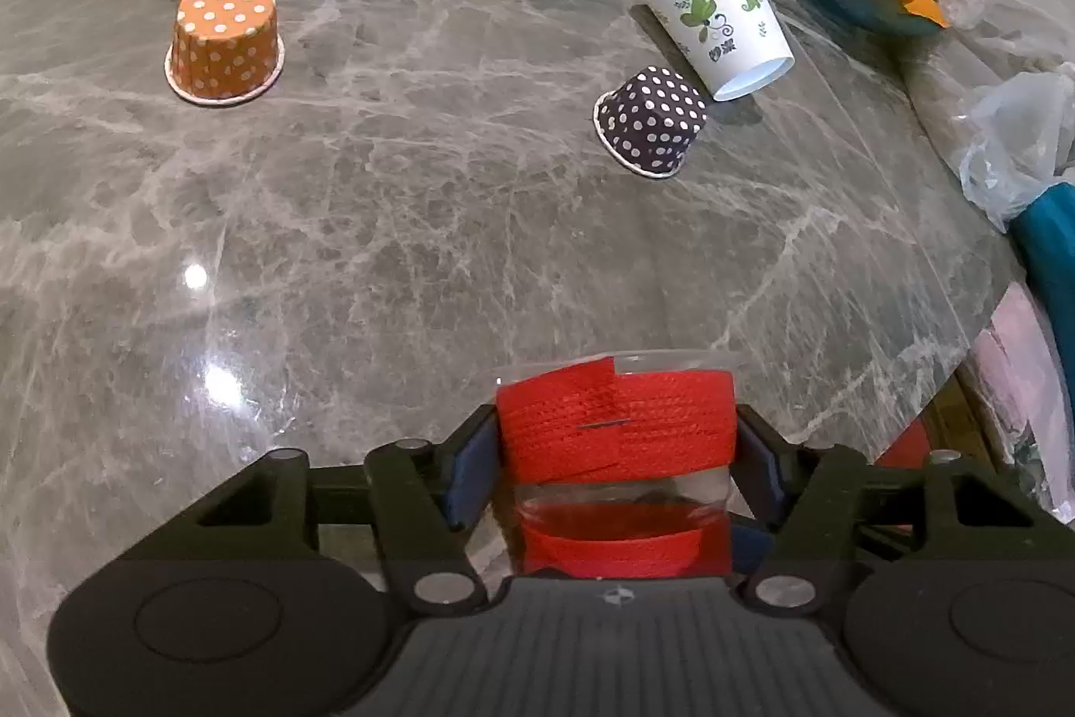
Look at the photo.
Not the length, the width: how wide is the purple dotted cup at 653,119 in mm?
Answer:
43 millimeters.
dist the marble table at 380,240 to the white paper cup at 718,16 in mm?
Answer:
202 millimeters.
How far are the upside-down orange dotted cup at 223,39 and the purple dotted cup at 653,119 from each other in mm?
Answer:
168 millimeters.
